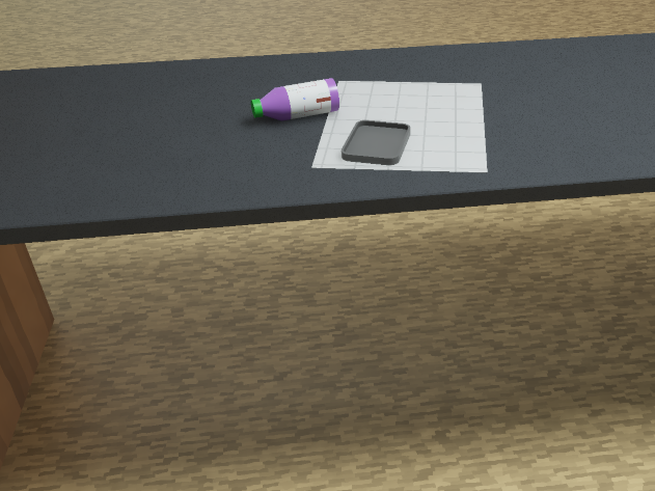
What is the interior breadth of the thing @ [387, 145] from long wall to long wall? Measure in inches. ~3.4 inches
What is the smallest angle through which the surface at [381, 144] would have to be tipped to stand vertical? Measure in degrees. ~90 degrees
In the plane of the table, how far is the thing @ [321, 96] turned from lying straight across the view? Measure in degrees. ~18 degrees
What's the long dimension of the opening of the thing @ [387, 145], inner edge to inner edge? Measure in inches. ~4.5 inches
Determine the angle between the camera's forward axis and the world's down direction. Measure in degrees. ~54 degrees
